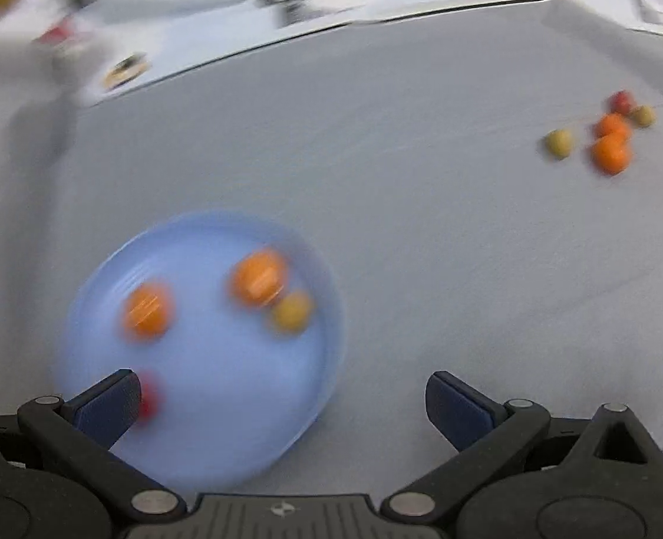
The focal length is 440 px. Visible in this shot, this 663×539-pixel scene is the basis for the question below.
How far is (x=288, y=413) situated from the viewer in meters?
0.269

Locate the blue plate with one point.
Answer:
(205, 406)

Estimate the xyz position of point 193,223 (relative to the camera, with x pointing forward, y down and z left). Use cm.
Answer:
(32.9, -3.6, 10.7)

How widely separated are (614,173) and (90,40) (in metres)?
0.612

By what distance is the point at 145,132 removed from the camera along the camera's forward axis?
0.420 m

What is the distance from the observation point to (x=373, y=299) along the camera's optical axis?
320 millimetres

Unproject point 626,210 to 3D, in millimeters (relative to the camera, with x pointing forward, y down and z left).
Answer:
(349, -55, -284)

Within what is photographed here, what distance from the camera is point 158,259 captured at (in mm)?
325

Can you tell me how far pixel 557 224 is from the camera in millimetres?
344

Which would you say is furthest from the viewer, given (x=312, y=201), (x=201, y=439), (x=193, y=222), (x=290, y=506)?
(x=312, y=201)

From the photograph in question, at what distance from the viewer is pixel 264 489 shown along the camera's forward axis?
10.00 inches

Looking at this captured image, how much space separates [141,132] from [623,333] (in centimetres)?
49.6

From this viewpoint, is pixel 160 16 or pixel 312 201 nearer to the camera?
pixel 312 201

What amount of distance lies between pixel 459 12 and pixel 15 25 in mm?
539

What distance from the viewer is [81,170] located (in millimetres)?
394

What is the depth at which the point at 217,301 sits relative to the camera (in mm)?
312

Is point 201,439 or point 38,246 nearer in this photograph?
point 201,439

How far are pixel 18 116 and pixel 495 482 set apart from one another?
436mm
